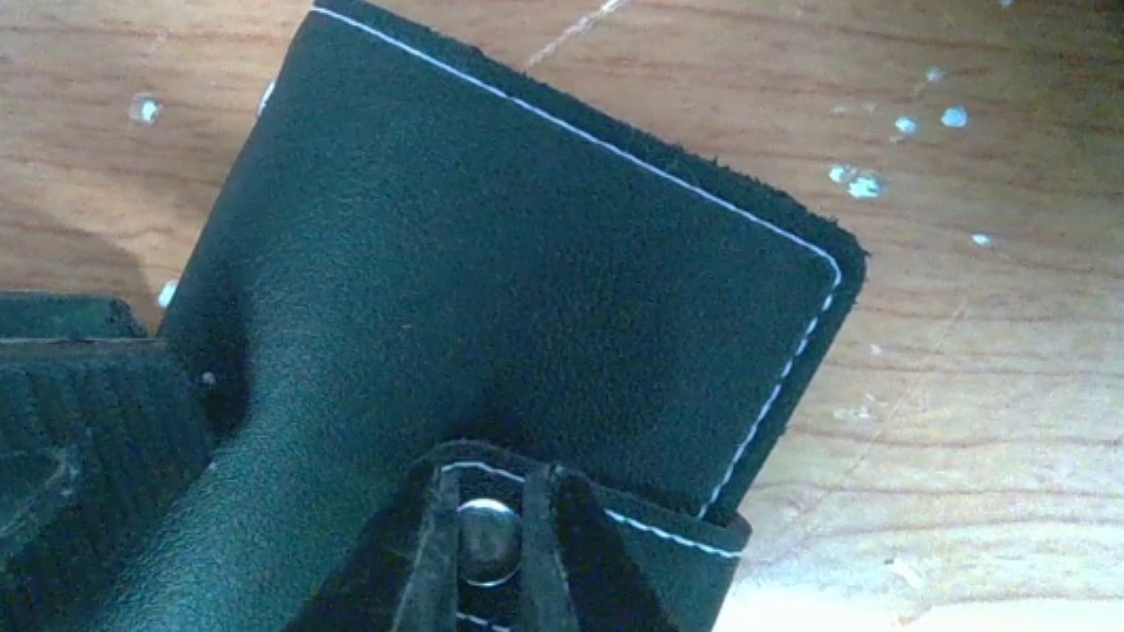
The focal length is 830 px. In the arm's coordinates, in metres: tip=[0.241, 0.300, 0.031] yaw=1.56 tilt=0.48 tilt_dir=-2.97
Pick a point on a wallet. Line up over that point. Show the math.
Wallet: pixel (448, 261)
Where the gripper would land: (500, 497)
Gap right in the picture ≈ -0.006 m
Gap up in the picture ≈ 0.027 m
Picture right, in the arm's axes = (cos(yaw), sin(yaw)) = (cos(1.56), sin(1.56)) = (0.011, 1.000)
Picture up, in the arm's axes = (-sin(yaw), cos(yaw)) = (-1.000, 0.011)
Move = gap right · picture right + gap up · picture up = -0.006 · (0.011, 1.000) + 0.027 · (-1.000, 0.011) = (-0.027, -0.006) m
Target = tip + move = (0.241, 0.300) + (-0.027, -0.006) = (0.214, 0.294) m
Distance to move = √((-0.027)² + (-0.006)²) = 0.028 m
Lined up before moving (within 0.02 m)? 0.028 ≥ 0.02, so no
